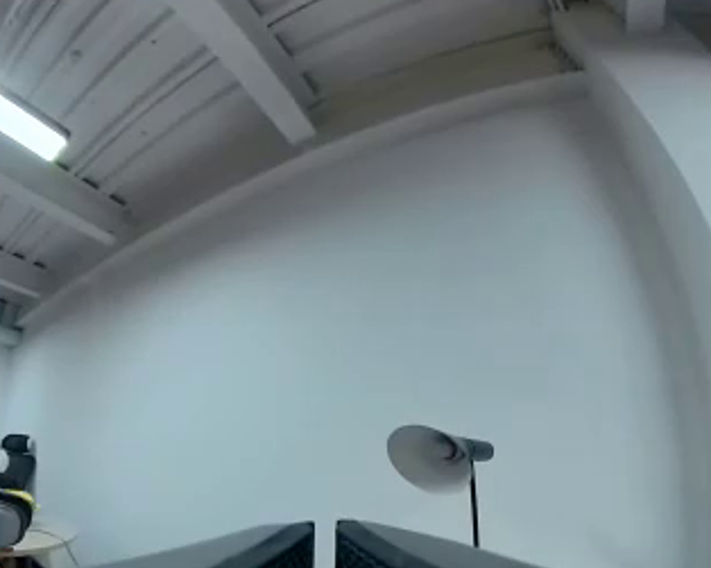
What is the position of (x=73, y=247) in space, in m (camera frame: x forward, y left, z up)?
(2.909, 2.830, 0.501)

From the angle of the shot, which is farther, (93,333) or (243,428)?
(93,333)

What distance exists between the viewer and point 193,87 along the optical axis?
5.832ft

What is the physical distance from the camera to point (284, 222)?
1.757 m

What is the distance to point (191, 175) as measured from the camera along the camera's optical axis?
7.475 ft

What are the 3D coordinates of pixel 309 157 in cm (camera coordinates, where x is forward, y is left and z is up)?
(177.3, 23.2, 66.1)

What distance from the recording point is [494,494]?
32.84 inches

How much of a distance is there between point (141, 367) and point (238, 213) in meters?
1.109

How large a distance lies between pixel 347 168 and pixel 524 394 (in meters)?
1.308

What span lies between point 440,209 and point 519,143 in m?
0.439

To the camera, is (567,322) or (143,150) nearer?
(567,322)

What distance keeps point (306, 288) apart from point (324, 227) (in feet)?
1.021

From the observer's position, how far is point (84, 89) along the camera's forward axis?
161.3 centimetres

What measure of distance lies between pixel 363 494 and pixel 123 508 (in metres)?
1.523

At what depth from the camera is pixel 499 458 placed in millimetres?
880

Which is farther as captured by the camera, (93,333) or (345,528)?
(93,333)

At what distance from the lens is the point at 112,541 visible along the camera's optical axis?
1343mm

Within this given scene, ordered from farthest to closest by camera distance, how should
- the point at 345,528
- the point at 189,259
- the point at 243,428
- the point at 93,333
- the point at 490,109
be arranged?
1. the point at 93,333
2. the point at 189,259
3. the point at 490,109
4. the point at 243,428
5. the point at 345,528

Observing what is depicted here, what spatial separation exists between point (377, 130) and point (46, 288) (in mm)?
3926

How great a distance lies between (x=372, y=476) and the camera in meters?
1.009

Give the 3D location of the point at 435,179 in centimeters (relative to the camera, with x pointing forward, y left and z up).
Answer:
(144.5, -33.5, 44.1)

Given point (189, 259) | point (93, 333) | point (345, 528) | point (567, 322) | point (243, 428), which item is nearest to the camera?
point (345, 528)

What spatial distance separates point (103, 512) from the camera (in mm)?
1473
